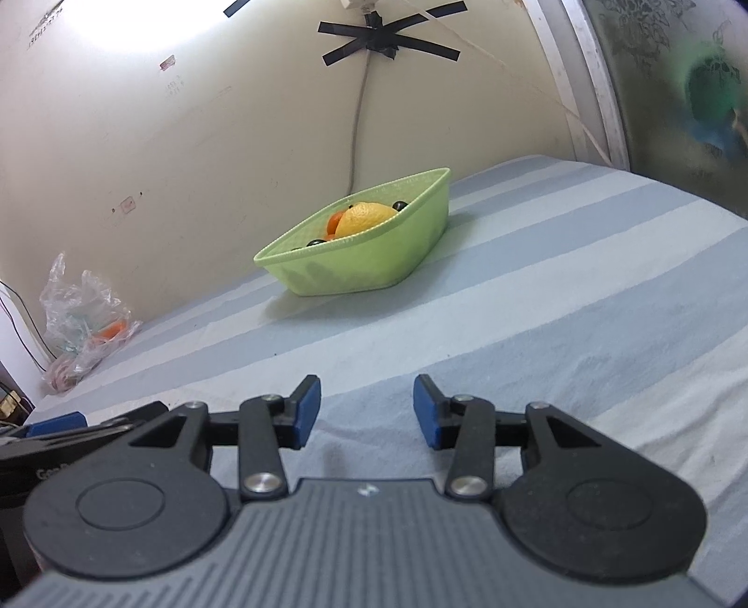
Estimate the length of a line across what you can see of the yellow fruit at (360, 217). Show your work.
True span ≈ 4.7 cm
Edges: (337, 226), (390, 206)
Span in pixels = √((390 - 337)² + (226 - 206)²) = 57 px
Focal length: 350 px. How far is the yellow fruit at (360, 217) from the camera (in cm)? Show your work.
Distance = focal length × true span / span in pixels = 350 × 4.7 / 57 = 28.9 cm
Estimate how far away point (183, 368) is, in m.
0.318
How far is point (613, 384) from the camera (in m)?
0.117
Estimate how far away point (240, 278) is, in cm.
55.8
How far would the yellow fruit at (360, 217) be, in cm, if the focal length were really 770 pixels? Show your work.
Distance = focal length × true span / span in pixels = 770 × 4.7 / 57 = 63.5 cm
